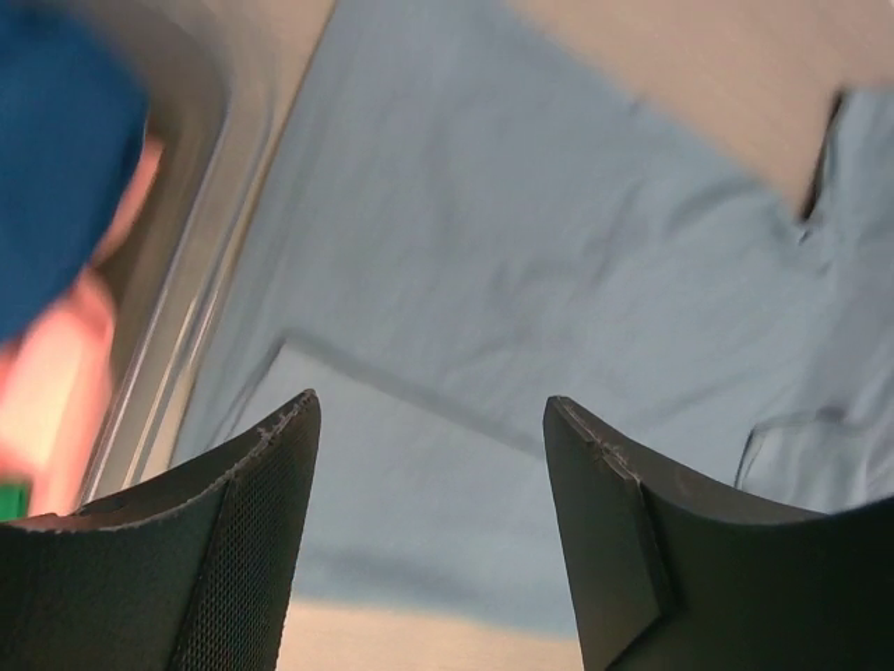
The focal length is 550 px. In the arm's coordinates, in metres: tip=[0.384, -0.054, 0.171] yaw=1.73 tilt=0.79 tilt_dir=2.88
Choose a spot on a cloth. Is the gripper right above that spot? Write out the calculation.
Cloth: at (489, 234)
Where the gripper would land: (325, 327)
Offset right in the image ≈ 0.096 m
Offset up in the image ≈ 0.049 m
Image right, in the arm's axes = (cos(yaw), sin(yaw)) = (cos(1.73), sin(1.73)) = (-0.159, 0.987)
Image up, in the arm's axes = (-sin(yaw), cos(yaw)) = (-0.987, -0.159)
Move = offset right · image right + offset up · image up = 0.096 · (-0.159, 0.987) + 0.049 · (-0.987, -0.159) = (-0.064, 0.087) m
Target = tip + move = (0.384, -0.054) + (-0.064, 0.087) = (0.320, 0.033) m
Distance to move = √((-0.064)² + 0.087²) = 0.108 m
Lined up (within 0.02 m)? 0.108 ≥ 0.02, so no
